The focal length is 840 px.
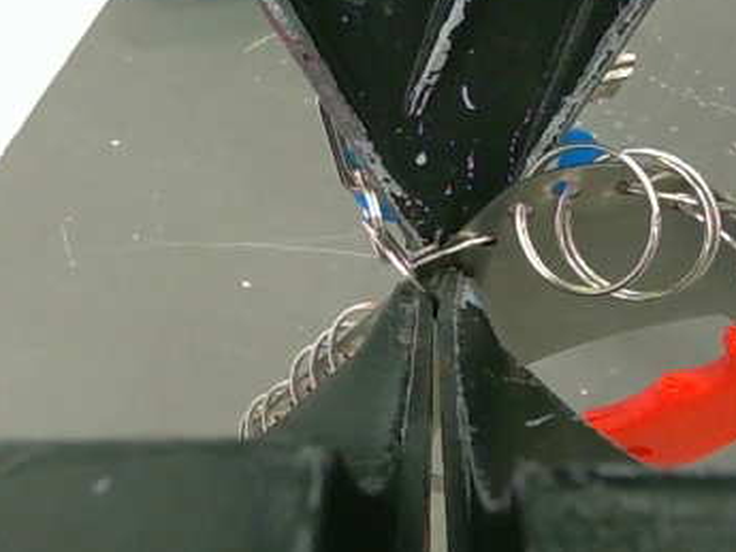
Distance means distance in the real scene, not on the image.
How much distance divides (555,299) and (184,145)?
462mm

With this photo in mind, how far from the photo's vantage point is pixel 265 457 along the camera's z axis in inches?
1.40

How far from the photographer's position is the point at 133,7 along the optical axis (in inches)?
26.05

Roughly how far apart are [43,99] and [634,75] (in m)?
0.477

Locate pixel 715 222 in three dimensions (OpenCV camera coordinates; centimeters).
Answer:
(5.5, -0.8, 12.7)

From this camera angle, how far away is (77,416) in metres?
0.521

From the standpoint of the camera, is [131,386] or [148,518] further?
[131,386]

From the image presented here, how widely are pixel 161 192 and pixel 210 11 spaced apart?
149 mm

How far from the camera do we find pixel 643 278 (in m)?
0.136

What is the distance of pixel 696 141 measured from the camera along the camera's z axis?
379 millimetres

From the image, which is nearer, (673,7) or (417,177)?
(417,177)

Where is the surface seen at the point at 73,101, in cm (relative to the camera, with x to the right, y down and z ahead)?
(-22.8, -13.7, 65.4)

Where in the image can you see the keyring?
[611, 224]

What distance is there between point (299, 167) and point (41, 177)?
24.1cm

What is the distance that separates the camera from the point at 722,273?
134 millimetres

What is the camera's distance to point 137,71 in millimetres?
625

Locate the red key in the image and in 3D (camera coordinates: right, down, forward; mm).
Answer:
[722, 393], at (65, 21, 150)

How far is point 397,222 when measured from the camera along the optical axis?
14.1cm

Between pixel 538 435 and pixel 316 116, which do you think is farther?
pixel 316 116
